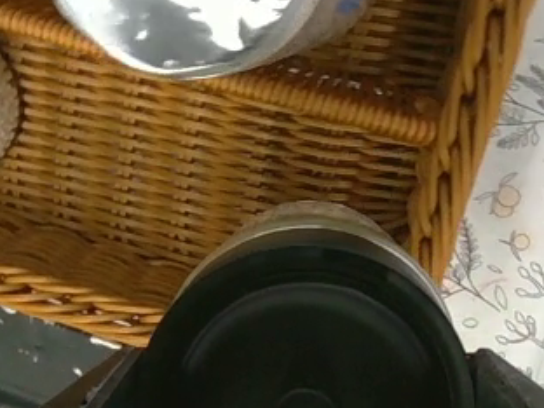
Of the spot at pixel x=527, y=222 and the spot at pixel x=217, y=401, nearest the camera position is the spot at pixel x=217, y=401.
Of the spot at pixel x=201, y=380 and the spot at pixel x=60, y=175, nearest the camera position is the spot at pixel x=201, y=380.
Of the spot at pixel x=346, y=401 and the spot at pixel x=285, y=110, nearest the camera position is the spot at pixel x=346, y=401.
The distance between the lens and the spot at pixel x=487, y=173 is 12.2 in.
